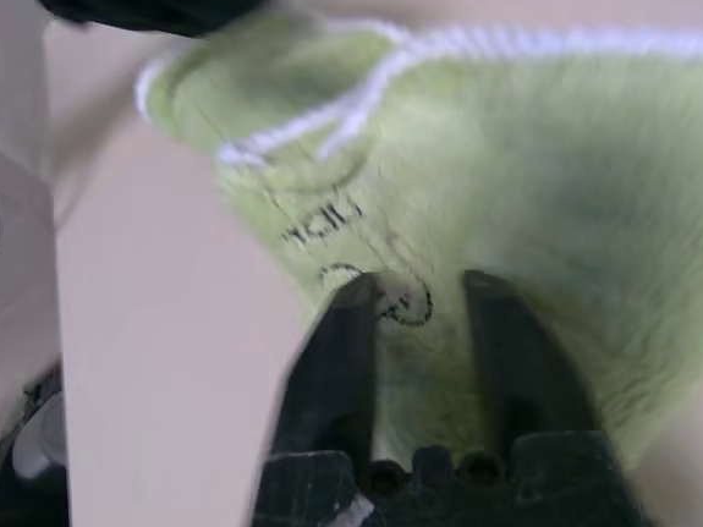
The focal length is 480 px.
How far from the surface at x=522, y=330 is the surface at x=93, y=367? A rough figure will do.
~0.18 meters.
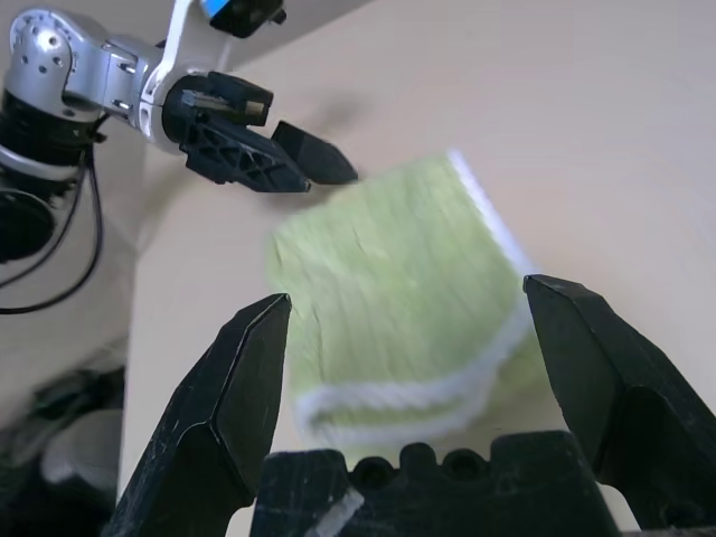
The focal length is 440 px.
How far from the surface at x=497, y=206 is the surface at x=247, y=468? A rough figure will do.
~0.25 meters.
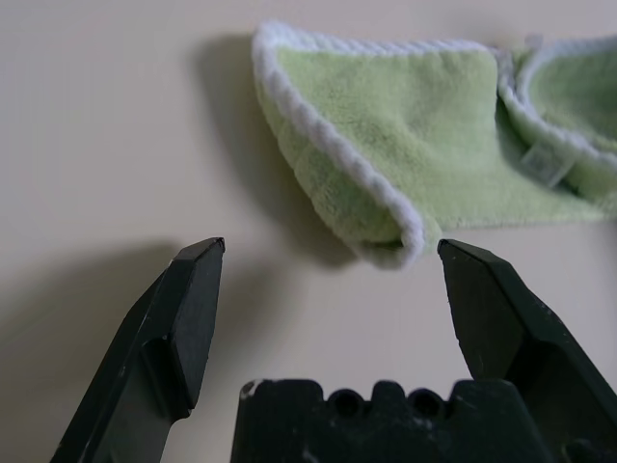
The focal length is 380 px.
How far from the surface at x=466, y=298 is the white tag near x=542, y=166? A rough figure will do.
~0.16 meters.
